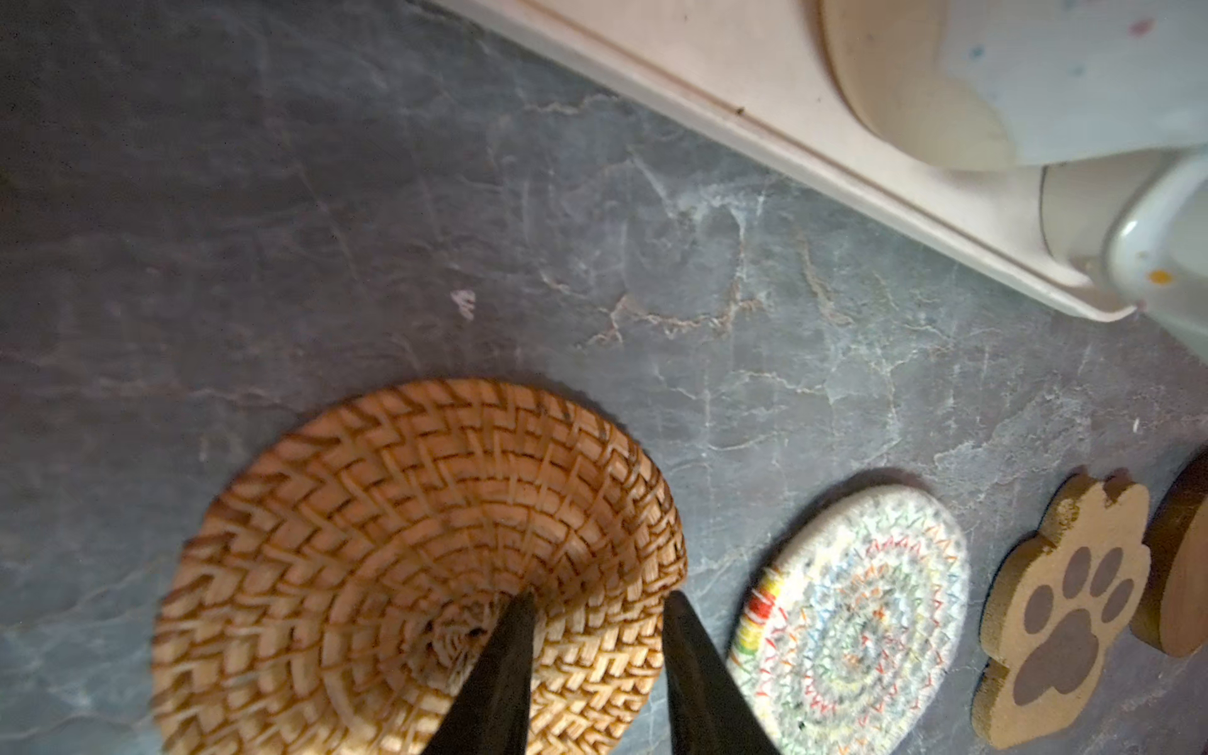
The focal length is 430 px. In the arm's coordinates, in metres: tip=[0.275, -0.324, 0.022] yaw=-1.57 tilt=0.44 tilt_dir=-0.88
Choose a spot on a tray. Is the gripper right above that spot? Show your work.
Tray: pixel (816, 170)
Where the gripper would land: (590, 608)
Offset right in the picture ≈ 0.051 m
Offset up in the picture ≈ 0.091 m
Picture right, in the arm's axes = (cos(yaw), sin(yaw)) = (cos(-1.57), sin(-1.57)) = (0.001, -1.000)
Picture up, in the arm's axes = (-sin(yaw), cos(yaw)) = (1.000, 0.001)
Move = offset right * picture right + offset up * picture up = 0.051 * (0.001, -1.000) + 0.091 * (1.000, 0.001) = (0.091, -0.051) m
Goal = tip + move = (0.275, -0.324) + (0.091, -0.051) = (0.366, -0.375) m
Length of the move = sqrt(0.091^2 + (-0.051)^2) = 0.104 m
Lined up (within 0.02 m)? 0.104 >= 0.02, so no
